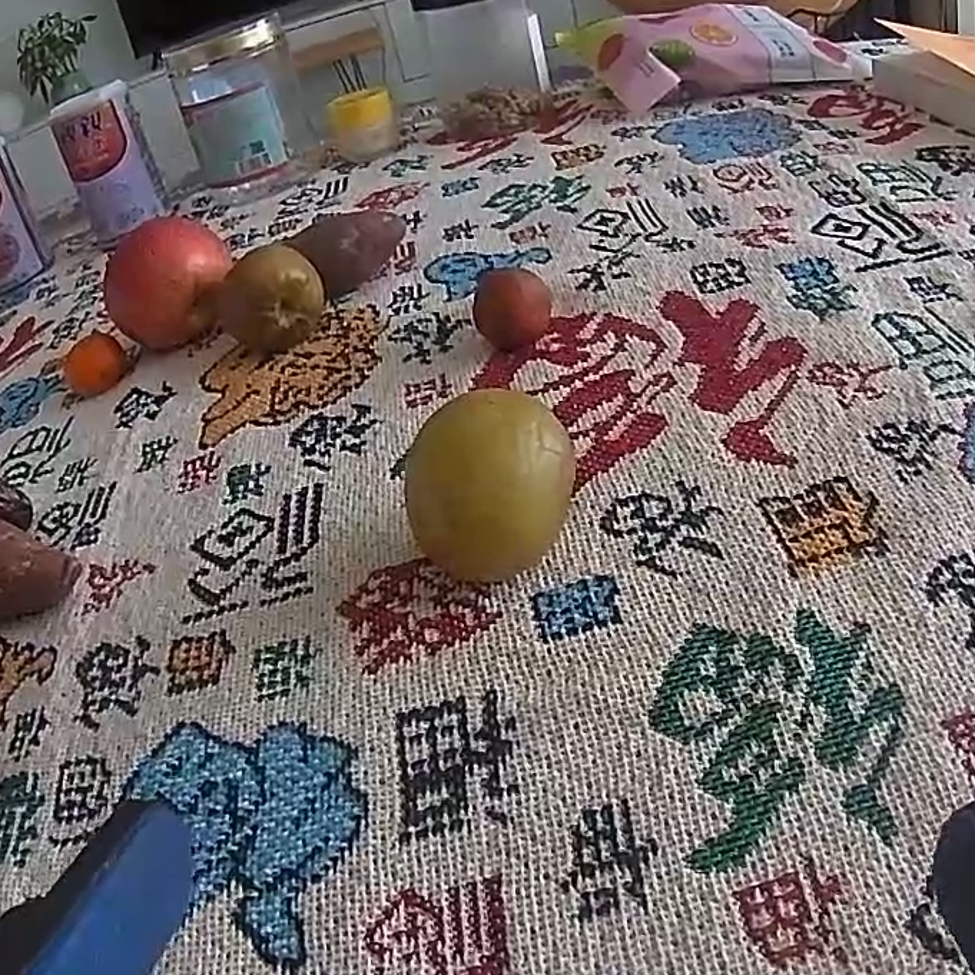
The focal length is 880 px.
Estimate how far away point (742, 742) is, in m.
0.20
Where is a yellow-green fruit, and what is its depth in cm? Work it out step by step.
Pixel: (491, 463)
Opposite edges: (456, 578), (518, 392)
Apparent span = sqrt((518 - 456)^2 + (578 - 392)^2) = 196 px
Actual span ≈ 5.3 cm
Distance = focal length * actual span / apparent span = 880 * 5.3 / 196 = 23.8 cm
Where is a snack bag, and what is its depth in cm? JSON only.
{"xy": [699, 49], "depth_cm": 53.0}
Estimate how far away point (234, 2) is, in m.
2.37
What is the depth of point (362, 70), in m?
2.44
